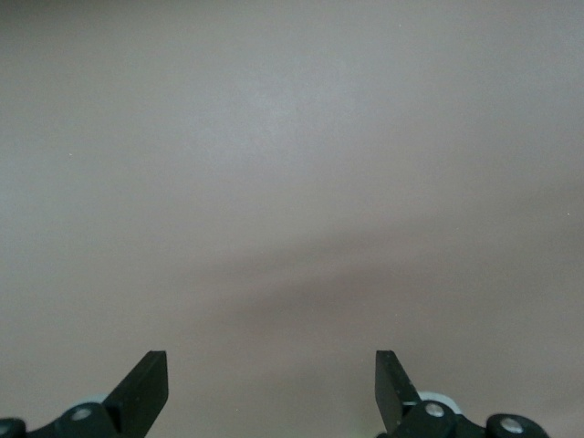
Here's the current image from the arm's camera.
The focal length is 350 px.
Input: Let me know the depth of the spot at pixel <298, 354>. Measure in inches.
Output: About 25.0 inches from the camera.
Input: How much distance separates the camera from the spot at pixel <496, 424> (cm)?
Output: I'd say 9.5 centimeters.
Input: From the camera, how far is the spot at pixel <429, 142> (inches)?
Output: Approximately 22.8 inches.
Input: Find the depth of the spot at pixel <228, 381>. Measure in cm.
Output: Around 64.3 centimeters.
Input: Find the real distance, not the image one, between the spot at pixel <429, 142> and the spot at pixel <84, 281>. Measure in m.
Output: Straight line: 0.635 meters.
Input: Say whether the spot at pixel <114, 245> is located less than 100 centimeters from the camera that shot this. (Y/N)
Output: Y
